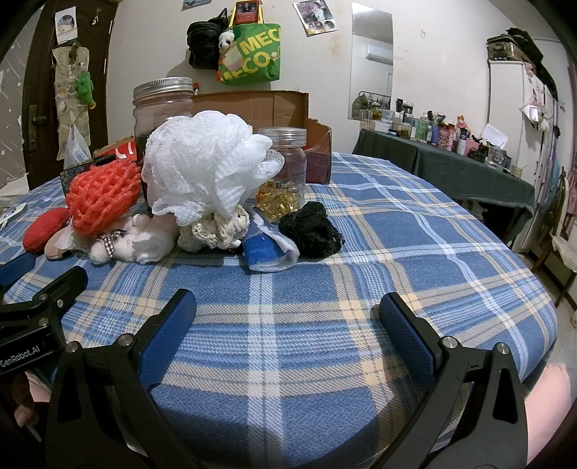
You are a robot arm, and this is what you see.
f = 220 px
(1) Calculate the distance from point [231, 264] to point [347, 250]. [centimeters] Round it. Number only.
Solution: 8
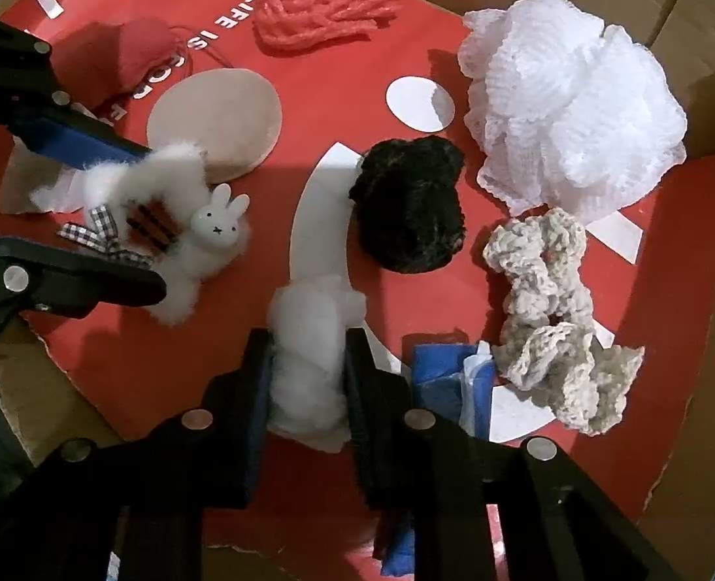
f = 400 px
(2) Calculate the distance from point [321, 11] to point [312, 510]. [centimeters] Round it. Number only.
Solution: 19
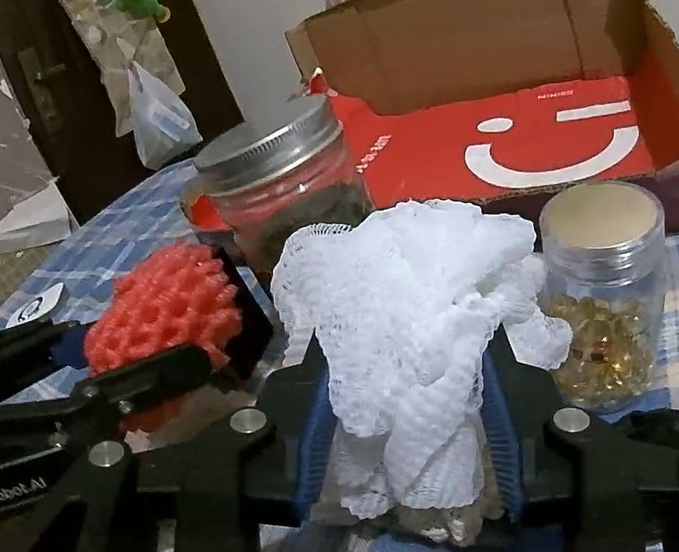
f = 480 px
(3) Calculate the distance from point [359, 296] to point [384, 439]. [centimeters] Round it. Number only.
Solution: 3
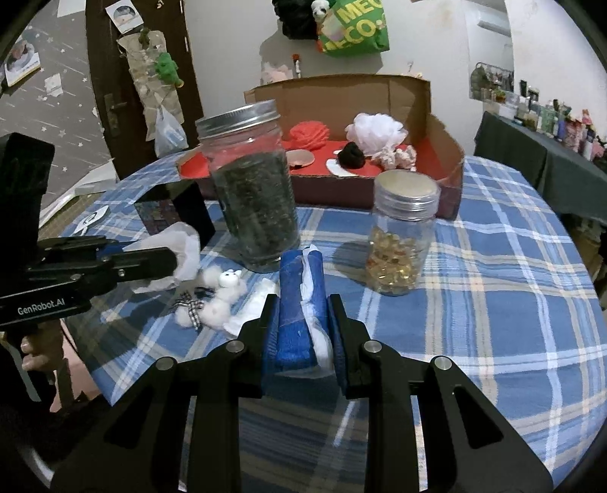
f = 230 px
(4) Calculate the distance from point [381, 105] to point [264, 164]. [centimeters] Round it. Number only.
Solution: 35
